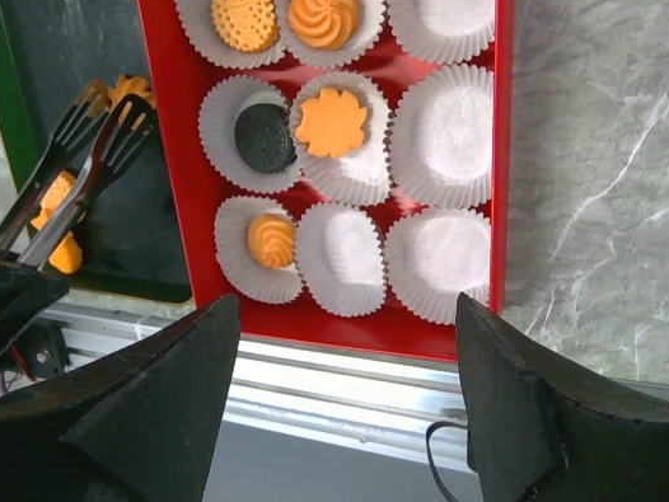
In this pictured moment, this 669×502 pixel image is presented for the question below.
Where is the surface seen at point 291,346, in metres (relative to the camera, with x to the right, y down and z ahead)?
(-0.034, 0.077, 0.408)

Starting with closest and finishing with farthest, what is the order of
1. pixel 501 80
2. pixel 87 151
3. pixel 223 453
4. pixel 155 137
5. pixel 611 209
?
pixel 501 80 → pixel 611 209 → pixel 155 137 → pixel 87 151 → pixel 223 453

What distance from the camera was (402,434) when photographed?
0.393 metres

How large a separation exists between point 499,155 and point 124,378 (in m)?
0.208

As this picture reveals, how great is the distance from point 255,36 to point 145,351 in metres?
0.262

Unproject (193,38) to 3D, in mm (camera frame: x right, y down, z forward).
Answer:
(-88, -134, 317)

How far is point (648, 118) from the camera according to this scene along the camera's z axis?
256 mm

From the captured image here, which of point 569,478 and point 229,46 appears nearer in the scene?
point 569,478

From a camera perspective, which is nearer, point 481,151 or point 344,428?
point 481,151

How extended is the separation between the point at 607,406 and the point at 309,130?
0.265 m

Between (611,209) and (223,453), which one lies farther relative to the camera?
(223,453)

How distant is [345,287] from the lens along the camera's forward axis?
35.4 cm

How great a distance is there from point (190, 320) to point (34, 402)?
0.048m

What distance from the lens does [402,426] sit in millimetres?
391

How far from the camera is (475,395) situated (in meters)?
0.116

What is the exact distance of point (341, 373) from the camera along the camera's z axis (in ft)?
1.302

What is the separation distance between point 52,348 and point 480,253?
44.0 cm

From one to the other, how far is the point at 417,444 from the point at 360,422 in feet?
0.159

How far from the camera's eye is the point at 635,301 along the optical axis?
291 mm

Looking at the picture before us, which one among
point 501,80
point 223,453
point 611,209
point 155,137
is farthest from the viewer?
point 223,453

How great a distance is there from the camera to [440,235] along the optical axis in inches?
12.62

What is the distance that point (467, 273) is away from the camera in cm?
32.3

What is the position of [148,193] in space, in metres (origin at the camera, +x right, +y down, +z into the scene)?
(-0.149, -0.046, 0.408)
